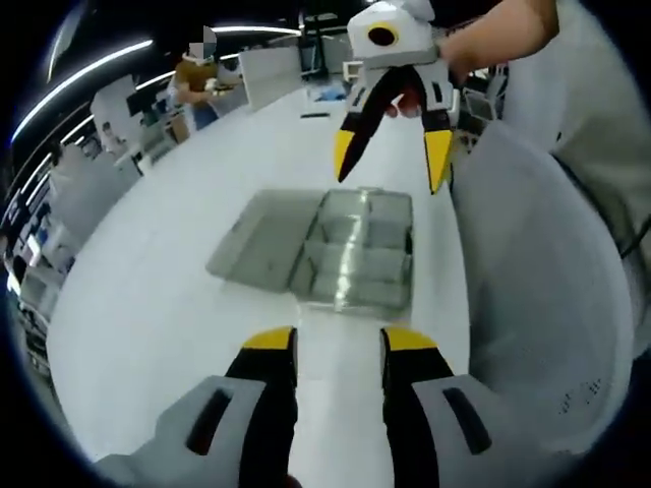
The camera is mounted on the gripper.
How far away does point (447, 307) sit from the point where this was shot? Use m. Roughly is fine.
0.21 meters, roughly.
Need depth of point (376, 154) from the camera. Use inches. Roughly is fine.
18 inches or so.
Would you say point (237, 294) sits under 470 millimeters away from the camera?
yes
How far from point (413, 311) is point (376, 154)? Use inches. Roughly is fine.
Around 14 inches.
